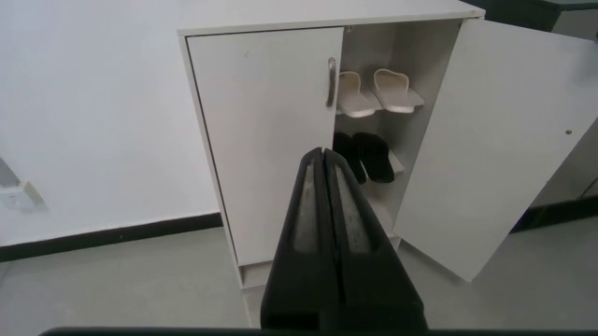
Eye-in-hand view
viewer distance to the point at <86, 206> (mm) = 1064
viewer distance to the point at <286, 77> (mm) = 583
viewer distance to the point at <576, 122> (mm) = 547
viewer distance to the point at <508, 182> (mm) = 681
